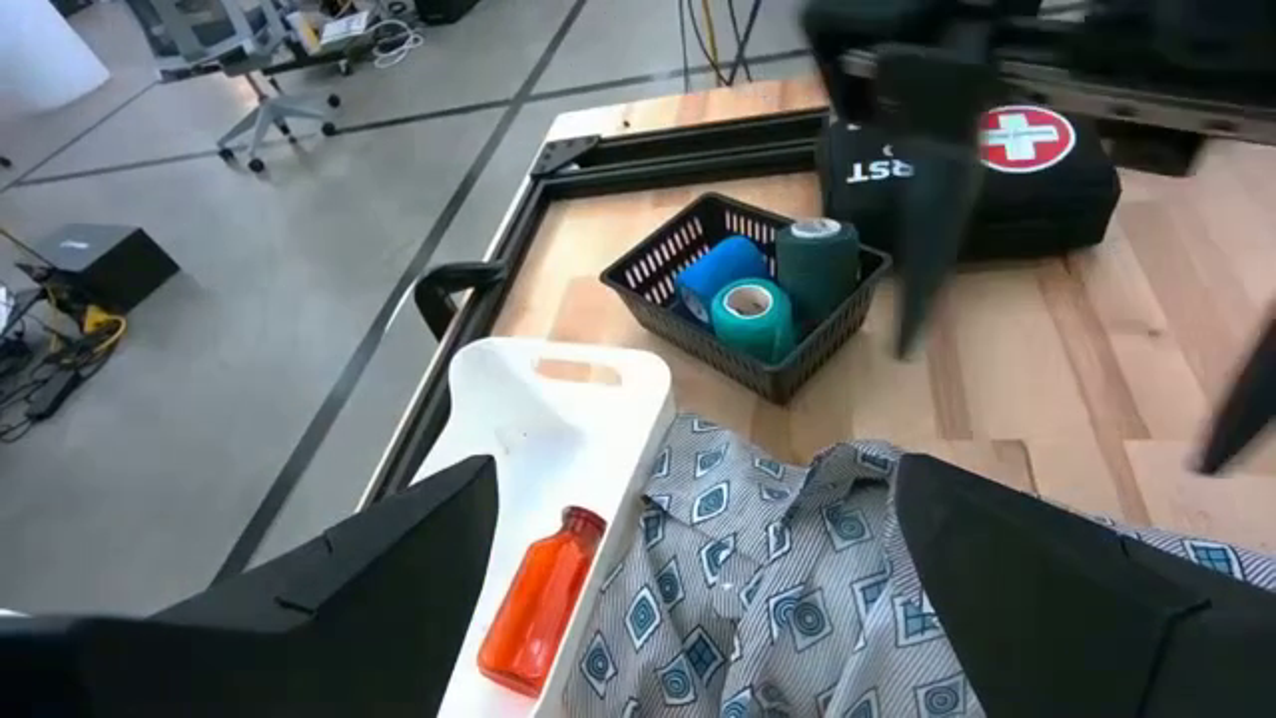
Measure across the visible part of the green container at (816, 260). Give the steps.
Physical size ~ 4.8 cm
Edges: (776, 273), (858, 273)
Size in the image = 858 - 776 = 82 px
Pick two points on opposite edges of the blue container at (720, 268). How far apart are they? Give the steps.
Physical size ~ 6.2 cm
Edges: (686, 306), (757, 245)
Size in the image = sqrt((757 - 686)**2 + (306 - 245)**2) = 94 px
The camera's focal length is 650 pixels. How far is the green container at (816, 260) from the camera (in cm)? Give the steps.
Depth = focal length * physical size / size in the image = 650 * 4.8 / 82 = 38.0 cm
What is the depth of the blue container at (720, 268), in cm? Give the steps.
Depth = focal length * physical size / size in the image = 650 * 6.2 / 94 = 42.9 cm
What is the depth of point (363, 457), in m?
1.70
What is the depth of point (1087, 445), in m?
0.33
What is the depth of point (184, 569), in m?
1.59
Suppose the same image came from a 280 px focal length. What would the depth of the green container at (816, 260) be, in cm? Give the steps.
Depth = focal length * physical size / size in the image = 280 * 4.8 / 82 = 16.4 cm
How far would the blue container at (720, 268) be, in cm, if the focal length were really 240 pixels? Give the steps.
Depth = focal length * physical size / size in the image = 240 * 6.2 / 94 = 15.8 cm
